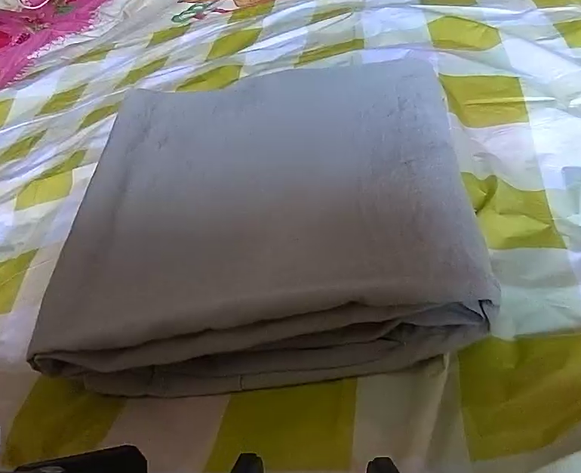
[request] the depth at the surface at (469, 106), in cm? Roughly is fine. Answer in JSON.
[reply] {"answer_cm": 34}
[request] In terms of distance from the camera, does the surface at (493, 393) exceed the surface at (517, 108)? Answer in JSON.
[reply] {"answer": false}
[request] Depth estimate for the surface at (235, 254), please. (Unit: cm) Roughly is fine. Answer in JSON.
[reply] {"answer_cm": 24}
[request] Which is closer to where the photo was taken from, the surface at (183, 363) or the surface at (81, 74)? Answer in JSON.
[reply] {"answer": "surface at (183, 363)"}
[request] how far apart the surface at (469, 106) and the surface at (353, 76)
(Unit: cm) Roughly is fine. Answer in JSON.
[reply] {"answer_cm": 8}
